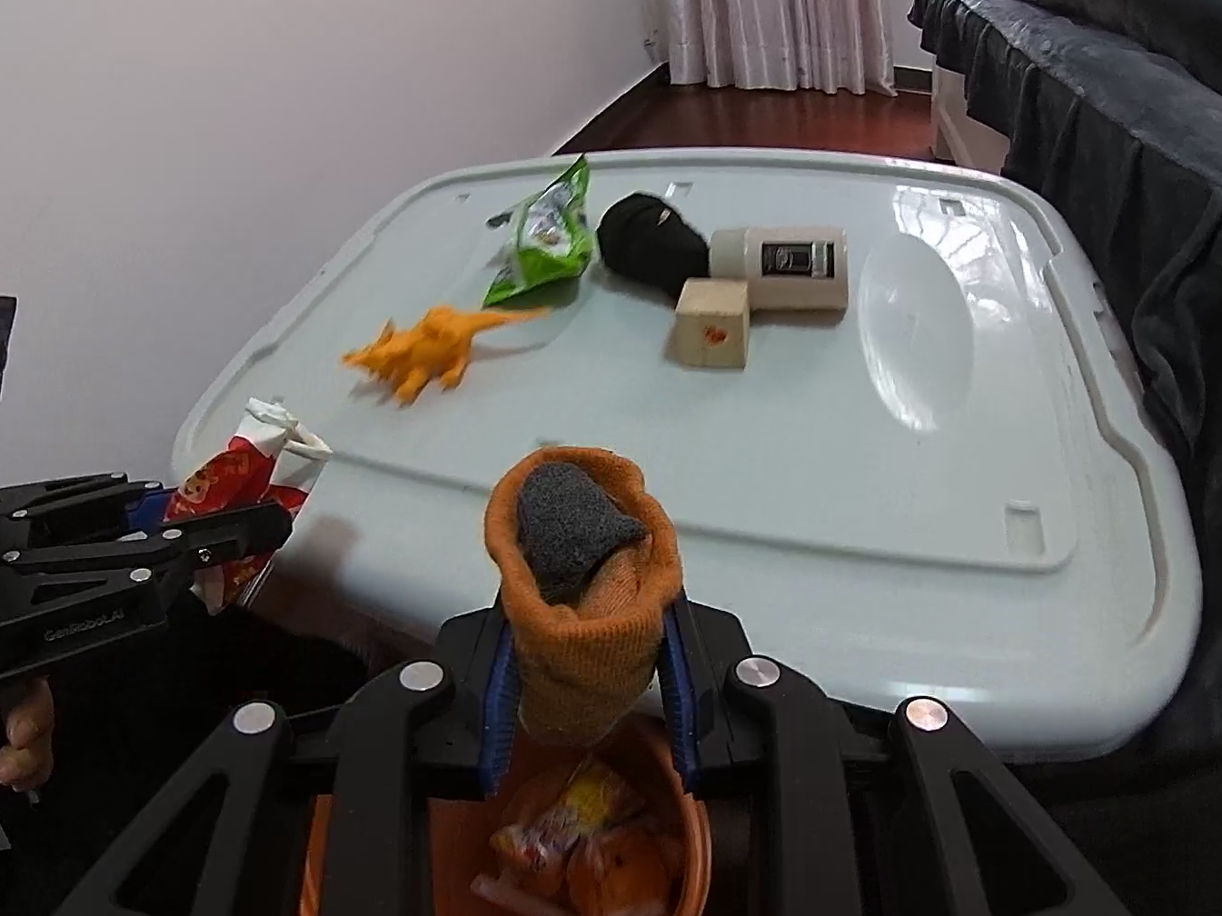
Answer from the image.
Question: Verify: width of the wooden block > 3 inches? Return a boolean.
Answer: false

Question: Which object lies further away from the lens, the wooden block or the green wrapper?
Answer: Between the wooden block and the green wrapper, the object deeper in the scene is the green wrapper.

